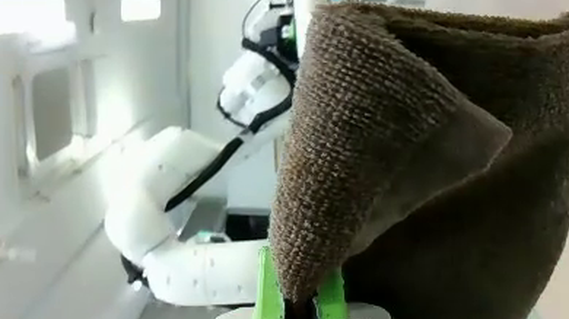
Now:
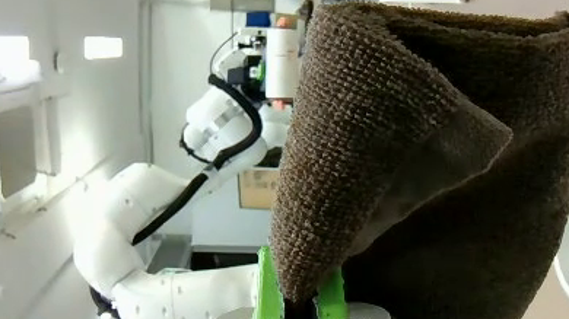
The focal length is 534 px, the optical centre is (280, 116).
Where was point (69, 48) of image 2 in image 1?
[105, 10]
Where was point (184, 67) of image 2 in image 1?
[222, 28]
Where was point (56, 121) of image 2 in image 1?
[92, 83]
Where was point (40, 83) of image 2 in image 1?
[76, 45]
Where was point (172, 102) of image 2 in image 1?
[211, 63]
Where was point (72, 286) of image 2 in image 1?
[105, 250]
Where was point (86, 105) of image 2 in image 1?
[123, 66]
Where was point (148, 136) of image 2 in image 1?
[185, 97]
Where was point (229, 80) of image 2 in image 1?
[263, 43]
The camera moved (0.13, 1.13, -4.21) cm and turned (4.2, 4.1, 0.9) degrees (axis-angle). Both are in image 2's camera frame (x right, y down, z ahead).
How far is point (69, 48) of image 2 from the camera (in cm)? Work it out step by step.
In image 1: (105, 10)
Lens distortion: too large to triangulate
Depth ≈ 366.6 cm
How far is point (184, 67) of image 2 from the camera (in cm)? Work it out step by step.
In image 1: (222, 28)
Lens distortion: small
Without the rotation = (222, 28) rotated by (-4.2, -4.1, -0.9) degrees = (183, 68)
Disparity in x = 183 - 184 = -1 px, too small to triangulate
Depth ≈ 589.3 cm
